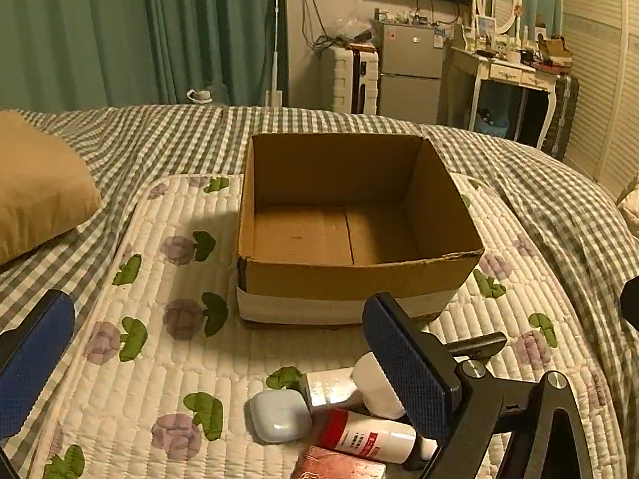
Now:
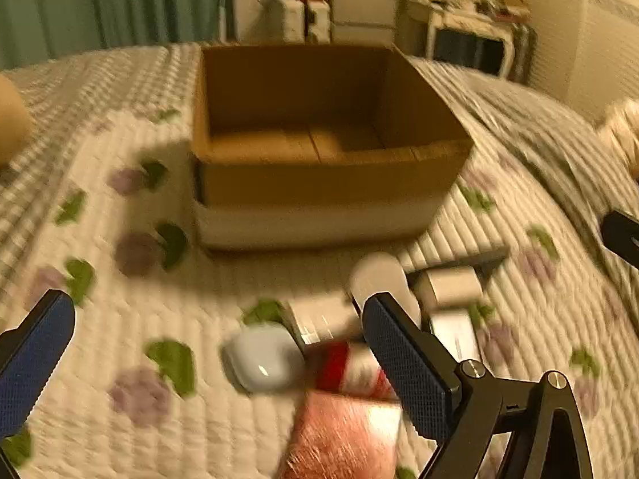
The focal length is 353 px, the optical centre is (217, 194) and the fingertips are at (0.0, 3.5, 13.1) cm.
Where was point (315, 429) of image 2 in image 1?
[310, 476]
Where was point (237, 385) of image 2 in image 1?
[254, 435]
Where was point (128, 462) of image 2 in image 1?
out of view
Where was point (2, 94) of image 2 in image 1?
[74, 173]
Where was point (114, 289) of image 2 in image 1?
[162, 347]
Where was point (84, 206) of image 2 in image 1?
[139, 270]
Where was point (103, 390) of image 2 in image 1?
[146, 428]
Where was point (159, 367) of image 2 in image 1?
[193, 414]
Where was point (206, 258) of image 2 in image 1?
[242, 328]
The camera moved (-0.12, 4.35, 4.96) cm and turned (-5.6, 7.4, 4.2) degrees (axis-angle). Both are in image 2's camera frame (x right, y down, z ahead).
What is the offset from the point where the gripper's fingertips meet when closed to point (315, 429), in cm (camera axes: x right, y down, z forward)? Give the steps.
Same point in image 1: (310, 476)
Lens distortion: too large to triangulate
Depth ~ 17.2 cm
Right of the camera ~ 5.9 cm
Down from the camera ~ 14.2 cm
Offset = (right, down, depth) - fingertips = (5.9, 14.2, 17.2) - (0.0, 3.5, 13.1) = (5.9, 10.7, 4.1) cm
Between the fingers? no
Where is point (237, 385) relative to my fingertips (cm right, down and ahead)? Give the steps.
Same point in image 1: (254, 435)
Lens distortion: too large to triangulate
Depth ~ 20.4 cm
Right of the camera ~ 1.3 cm
Down from the camera ~ 12.3 cm
Offset = (right, down, depth) - fingertips = (1.3, 12.3, 20.4) - (0.0, 3.5, 13.1) = (1.3, 8.8, 7.3) cm
Between the fingers? no
